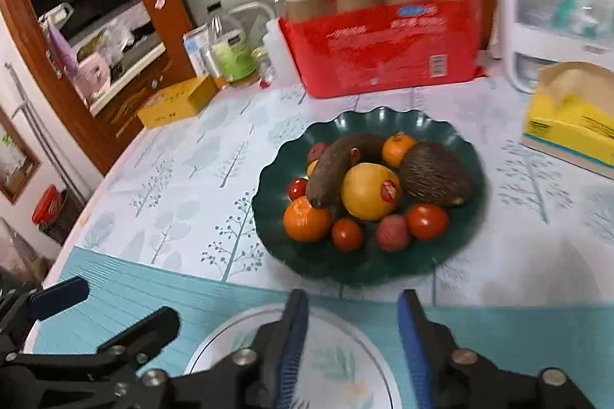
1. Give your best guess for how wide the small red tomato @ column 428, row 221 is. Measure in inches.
In reality, the small red tomato @ column 428, row 221 is 1.4 inches wide.
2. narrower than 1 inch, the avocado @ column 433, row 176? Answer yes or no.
no
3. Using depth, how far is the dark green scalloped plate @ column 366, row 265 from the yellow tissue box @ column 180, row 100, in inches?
Between the dark green scalloped plate @ column 366, row 265 and the yellow tissue box @ column 180, row 100, the distance is 20.9 inches.
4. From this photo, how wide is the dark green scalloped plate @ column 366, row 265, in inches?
The breadth of the dark green scalloped plate @ column 366, row 265 is about 9.3 inches.
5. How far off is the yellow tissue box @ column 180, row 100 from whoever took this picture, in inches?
Relative to the camera, the yellow tissue box @ column 180, row 100 sits at a depth of 20.9 inches.
